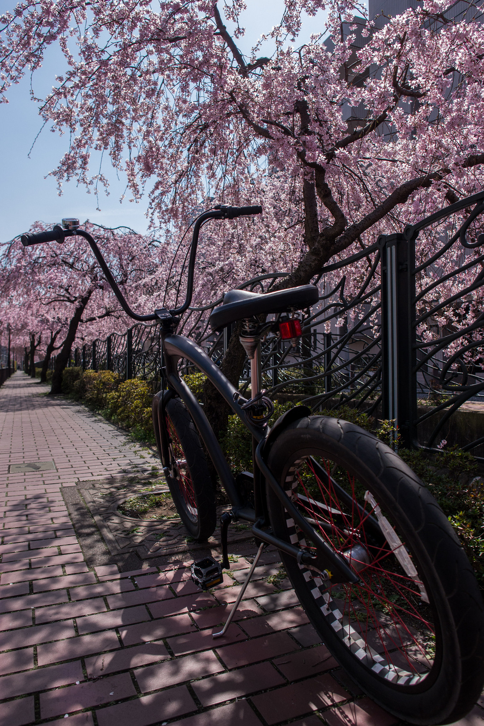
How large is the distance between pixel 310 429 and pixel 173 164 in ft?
19.7

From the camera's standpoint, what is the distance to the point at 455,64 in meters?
4.97

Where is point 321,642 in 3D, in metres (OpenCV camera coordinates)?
(0.31, 1.09, 1.88)

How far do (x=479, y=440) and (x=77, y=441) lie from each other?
19.5 ft

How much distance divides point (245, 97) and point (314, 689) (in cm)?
532

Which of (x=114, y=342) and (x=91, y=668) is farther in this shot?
(x=114, y=342)

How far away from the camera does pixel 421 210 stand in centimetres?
584

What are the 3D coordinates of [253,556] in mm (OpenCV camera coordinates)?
(66, 1079, 2689)

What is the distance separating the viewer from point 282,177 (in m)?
9.77

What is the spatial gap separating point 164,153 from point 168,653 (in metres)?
6.21

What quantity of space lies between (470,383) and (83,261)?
14.3m

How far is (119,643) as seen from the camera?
1879 millimetres

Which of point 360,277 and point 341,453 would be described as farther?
point 360,277

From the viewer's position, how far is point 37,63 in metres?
6.02

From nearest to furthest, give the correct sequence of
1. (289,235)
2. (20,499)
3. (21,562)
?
1. (21,562)
2. (20,499)
3. (289,235)

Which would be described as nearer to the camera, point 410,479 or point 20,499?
point 410,479

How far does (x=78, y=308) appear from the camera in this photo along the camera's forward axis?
18.8 metres

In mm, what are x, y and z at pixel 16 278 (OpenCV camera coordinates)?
(-7842, -2922, 16703)

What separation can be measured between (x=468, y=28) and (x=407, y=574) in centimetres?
535

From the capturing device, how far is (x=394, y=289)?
9.97ft

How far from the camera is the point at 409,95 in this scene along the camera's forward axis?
5262 mm

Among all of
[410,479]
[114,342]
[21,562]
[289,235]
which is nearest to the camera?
[410,479]

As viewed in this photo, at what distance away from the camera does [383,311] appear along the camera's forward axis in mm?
3092
